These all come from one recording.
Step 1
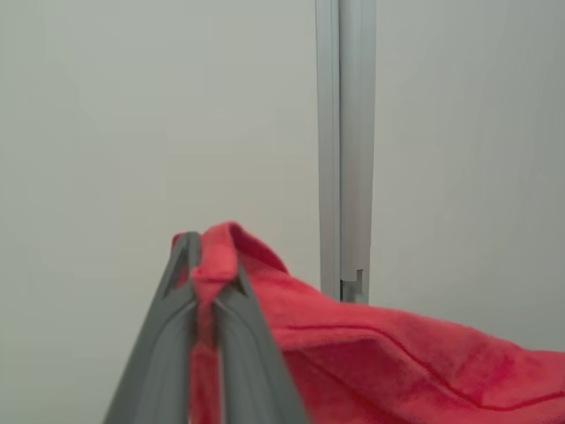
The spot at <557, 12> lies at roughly 48.2cm from the camera.
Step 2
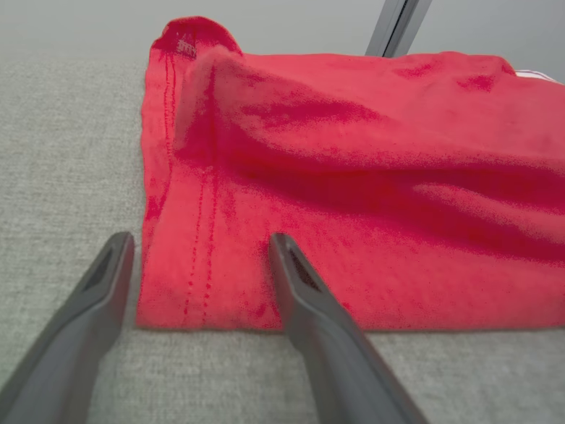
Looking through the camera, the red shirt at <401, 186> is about 12.9cm away.
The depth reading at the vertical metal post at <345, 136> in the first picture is 41.9cm.
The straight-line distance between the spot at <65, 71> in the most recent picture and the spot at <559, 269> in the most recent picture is 25.1cm.
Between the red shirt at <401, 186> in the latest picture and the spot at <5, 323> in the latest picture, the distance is 12.7cm.
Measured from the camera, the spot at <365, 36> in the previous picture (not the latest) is 40.2cm away.
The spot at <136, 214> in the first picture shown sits 34.7cm from the camera.
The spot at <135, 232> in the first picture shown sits 35.1cm from the camera.
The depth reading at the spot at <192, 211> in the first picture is 36.8cm.
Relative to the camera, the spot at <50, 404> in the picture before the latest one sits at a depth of 35.3cm.
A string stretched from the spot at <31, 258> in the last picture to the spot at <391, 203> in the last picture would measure 12.0cm.
